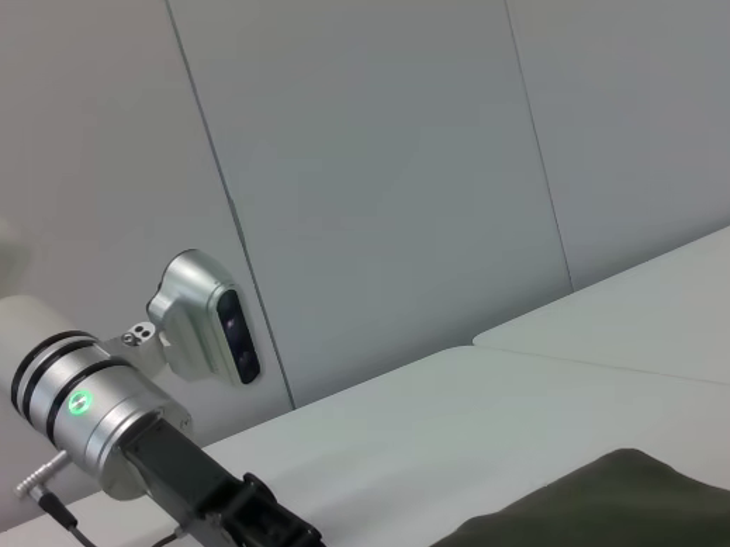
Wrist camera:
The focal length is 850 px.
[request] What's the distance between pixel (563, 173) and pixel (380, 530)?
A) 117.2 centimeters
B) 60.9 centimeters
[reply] B) 60.9 centimeters
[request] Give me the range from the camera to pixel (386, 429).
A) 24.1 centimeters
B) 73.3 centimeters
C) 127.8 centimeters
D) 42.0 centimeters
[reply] B) 73.3 centimeters
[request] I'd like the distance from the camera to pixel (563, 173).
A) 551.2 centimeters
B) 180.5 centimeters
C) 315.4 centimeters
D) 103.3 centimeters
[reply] D) 103.3 centimeters
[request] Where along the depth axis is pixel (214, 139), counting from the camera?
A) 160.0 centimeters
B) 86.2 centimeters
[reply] B) 86.2 centimeters
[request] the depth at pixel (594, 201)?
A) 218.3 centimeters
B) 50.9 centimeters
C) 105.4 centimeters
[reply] C) 105.4 centimeters
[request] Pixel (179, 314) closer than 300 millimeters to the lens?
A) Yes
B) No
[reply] B) No
